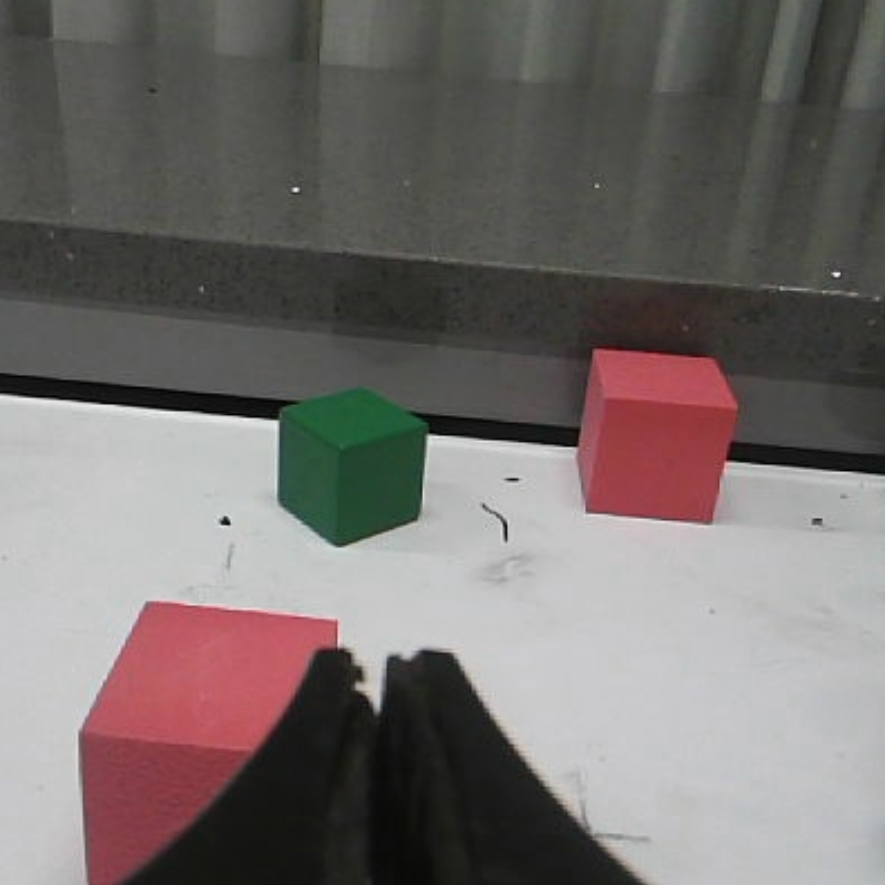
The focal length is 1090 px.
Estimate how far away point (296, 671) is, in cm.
30.4
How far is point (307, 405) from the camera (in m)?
0.49
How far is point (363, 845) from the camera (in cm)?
8.4
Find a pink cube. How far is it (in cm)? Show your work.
Location: (658, 416)
Edges: (650, 515), (664, 354)
Apparent span = sqrt((664 - 650)**2 + (515 - 354)**2) = 162 px
True span ~ 7.9 cm
Distance from the camera = focal length * true span / apparent span = 1090 * 7.9 / 162 = 53.2 cm
